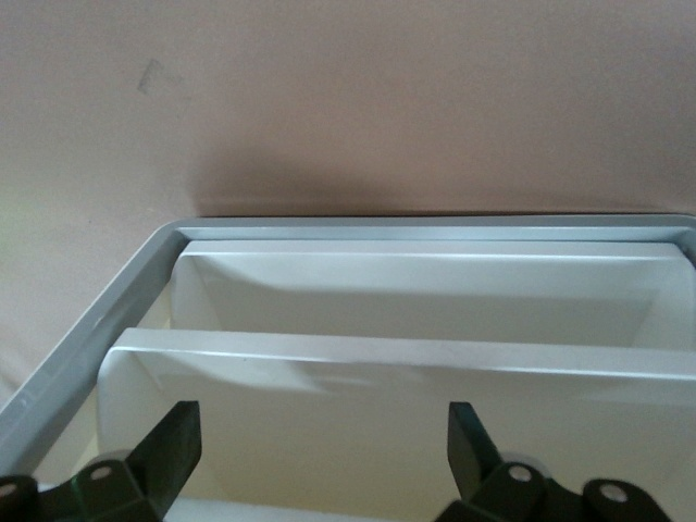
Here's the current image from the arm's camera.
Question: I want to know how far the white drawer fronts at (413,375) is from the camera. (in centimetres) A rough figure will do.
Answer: Approximately 16 centimetres.

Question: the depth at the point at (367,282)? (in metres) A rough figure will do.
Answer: It's roughly 0.23 metres from the lens.

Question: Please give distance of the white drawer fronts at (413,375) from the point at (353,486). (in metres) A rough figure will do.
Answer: approx 0.12 metres

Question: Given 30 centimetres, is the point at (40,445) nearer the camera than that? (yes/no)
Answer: Yes.

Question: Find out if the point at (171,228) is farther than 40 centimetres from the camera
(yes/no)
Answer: No.

